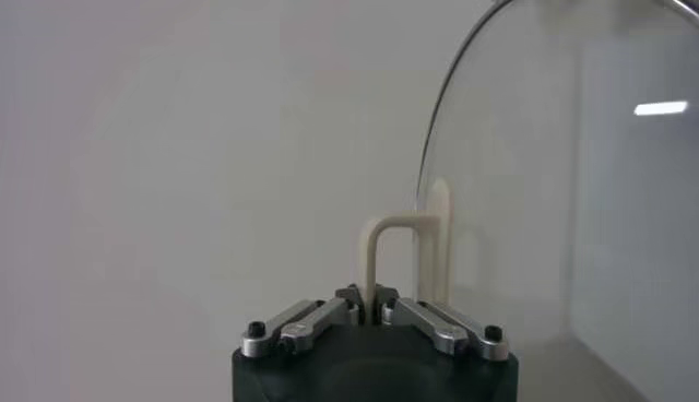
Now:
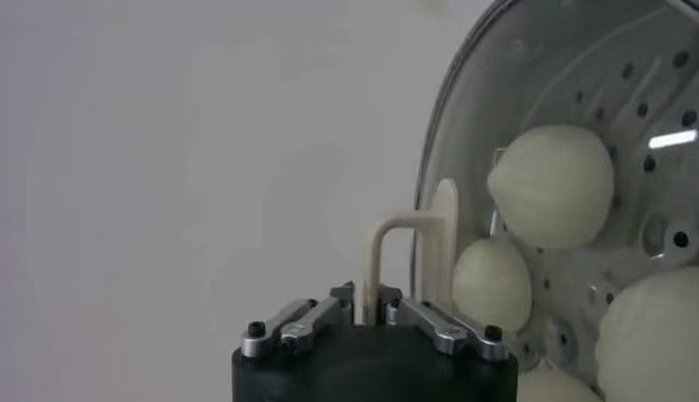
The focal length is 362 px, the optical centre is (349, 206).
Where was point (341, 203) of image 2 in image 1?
out of view
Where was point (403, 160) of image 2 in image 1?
out of view
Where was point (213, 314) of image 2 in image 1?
[293, 85]
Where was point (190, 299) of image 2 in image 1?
[272, 74]
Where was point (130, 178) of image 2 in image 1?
out of view
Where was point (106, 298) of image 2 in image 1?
[201, 78]
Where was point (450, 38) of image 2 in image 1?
out of view
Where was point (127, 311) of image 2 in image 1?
[219, 89]
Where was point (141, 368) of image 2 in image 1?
[237, 139]
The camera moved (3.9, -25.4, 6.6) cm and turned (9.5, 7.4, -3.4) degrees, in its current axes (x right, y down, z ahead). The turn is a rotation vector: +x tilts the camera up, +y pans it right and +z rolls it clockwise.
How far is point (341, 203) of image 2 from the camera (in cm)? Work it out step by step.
In image 1: out of view, so can't triangulate
Depth by eye ≈ 51.9 cm
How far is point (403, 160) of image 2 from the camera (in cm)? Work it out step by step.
In image 1: out of view, so can't triangulate
Depth by eye ≈ 52.6 cm
